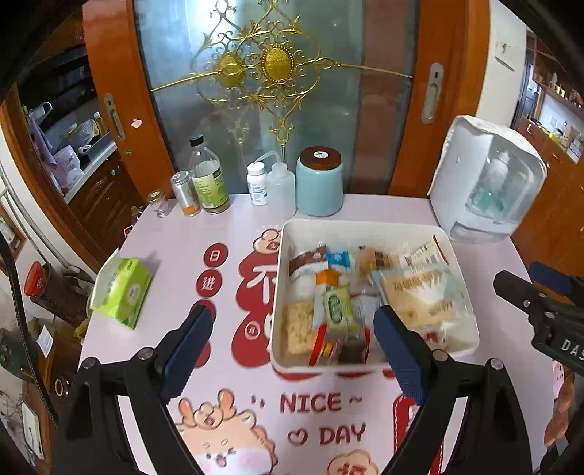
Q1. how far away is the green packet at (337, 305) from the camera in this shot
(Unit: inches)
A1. About 12 in.

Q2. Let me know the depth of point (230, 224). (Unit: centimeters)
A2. About 51 cm.

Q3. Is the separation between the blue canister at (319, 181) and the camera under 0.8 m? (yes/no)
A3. Yes.

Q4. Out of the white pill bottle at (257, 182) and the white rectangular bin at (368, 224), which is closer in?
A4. The white rectangular bin.

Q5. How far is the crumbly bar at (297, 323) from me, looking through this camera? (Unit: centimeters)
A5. About 33 cm.

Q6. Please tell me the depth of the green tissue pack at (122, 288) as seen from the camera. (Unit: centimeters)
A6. About 33 cm.

